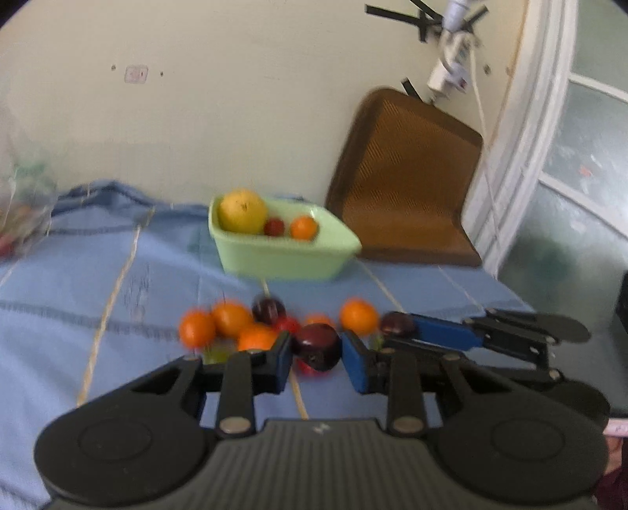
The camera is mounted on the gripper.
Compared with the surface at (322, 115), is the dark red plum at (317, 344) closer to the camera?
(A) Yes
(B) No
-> A
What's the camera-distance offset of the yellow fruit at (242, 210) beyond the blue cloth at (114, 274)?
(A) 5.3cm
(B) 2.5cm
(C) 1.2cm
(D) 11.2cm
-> D
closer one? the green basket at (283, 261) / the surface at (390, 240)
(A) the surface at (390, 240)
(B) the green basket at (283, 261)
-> B
